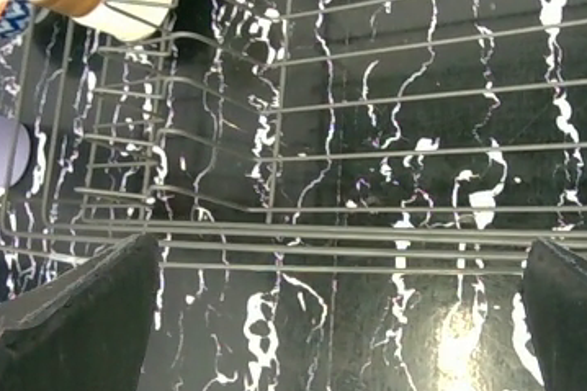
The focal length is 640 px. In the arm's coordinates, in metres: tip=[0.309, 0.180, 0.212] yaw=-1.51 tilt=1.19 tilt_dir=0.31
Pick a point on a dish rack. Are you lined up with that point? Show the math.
Dish rack: at (385, 77)
Spot straight below the gripper: (552, 294)
Error right in the image ≈ -0.085 m
Error up in the image ≈ 0.129 m
Image right, in the arm's axes = (cos(yaw), sin(yaw)) = (cos(-1.51), sin(-1.51)) = (0.061, -0.998)
Image up, in the arm's axes = (-sin(yaw), cos(yaw)) = (0.998, 0.061)
Move = error right × image right + error up × image up = -0.085 × (0.061, -0.998) + 0.129 × (0.998, 0.061) = (0.124, 0.093) m
Goal = tip + move = (0.309, 0.180) + (0.124, 0.093) = (0.433, 0.273) m
Distance to move = √(0.124² + 0.093²) = 0.155 m
Lined up (within 0.02 m)? 0.155 ≥ 0.02, so no
